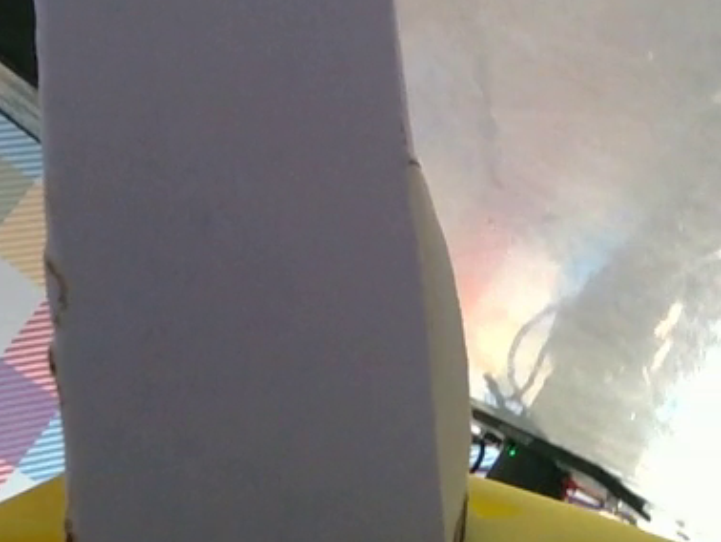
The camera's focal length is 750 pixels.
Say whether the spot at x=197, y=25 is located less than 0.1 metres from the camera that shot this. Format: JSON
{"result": true}

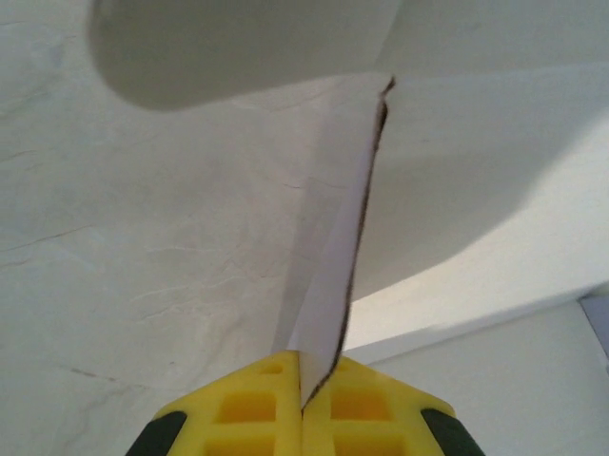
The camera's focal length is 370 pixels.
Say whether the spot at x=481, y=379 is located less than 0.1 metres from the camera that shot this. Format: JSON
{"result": false}

